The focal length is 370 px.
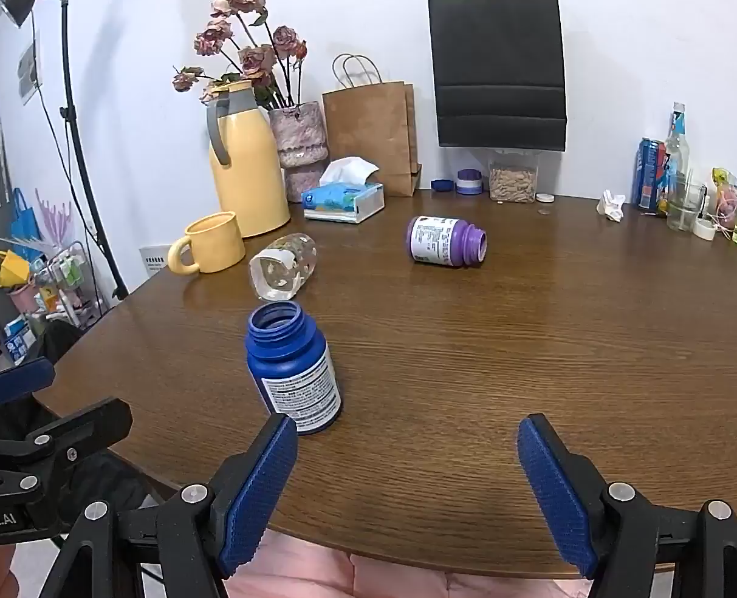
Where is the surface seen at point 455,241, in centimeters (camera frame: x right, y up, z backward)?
(10.8, 7.2, -45.7)

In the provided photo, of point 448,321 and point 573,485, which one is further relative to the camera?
point 448,321

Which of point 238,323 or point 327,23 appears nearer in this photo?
point 238,323

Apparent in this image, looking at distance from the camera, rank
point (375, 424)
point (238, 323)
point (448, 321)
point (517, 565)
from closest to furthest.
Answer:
point (517, 565) < point (375, 424) < point (448, 321) < point (238, 323)

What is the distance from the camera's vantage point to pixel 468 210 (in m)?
0.690

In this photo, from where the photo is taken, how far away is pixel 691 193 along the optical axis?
1.790ft

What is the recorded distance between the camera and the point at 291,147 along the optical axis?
78.9 centimetres

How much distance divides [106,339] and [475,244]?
54.8 cm

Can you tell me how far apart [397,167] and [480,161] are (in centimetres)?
19.0

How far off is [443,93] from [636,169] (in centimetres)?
46.9

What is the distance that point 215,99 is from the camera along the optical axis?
22.82 inches

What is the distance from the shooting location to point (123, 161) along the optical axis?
3.705ft

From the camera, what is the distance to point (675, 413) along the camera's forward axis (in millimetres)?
228

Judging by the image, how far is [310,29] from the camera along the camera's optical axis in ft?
2.359

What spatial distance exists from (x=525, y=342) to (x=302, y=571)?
292 mm

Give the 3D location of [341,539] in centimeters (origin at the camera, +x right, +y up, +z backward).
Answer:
(-2.1, -15.3, -20.4)

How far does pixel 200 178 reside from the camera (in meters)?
1.064

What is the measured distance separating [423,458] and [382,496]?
0.043m

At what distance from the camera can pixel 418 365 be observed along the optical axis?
33.9cm

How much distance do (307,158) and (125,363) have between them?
595 millimetres

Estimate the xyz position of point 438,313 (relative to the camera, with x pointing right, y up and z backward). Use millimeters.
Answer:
(77, -16, -407)

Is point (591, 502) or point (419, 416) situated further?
point (419, 416)

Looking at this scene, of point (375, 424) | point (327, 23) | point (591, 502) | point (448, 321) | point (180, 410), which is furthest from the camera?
point (327, 23)
